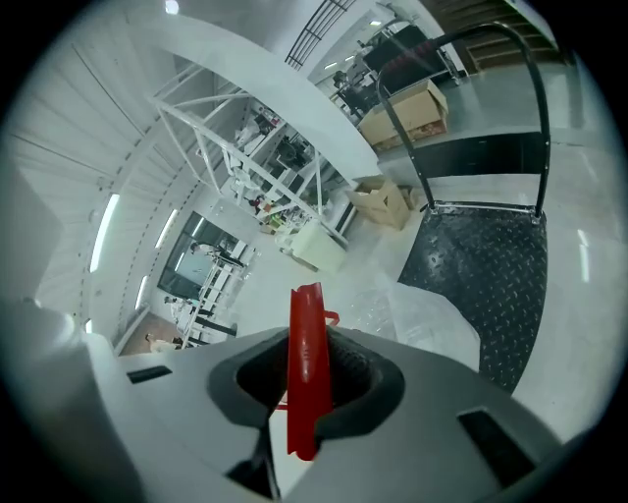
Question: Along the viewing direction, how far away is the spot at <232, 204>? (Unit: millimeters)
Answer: 4956 millimeters

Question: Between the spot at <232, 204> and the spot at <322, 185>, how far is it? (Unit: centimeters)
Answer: 461 centimeters

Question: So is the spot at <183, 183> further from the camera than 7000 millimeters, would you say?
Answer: No

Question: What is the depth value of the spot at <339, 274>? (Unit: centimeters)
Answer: 121 centimeters

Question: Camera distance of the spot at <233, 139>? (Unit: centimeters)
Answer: 124 centimeters

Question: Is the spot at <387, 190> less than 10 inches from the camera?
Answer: No

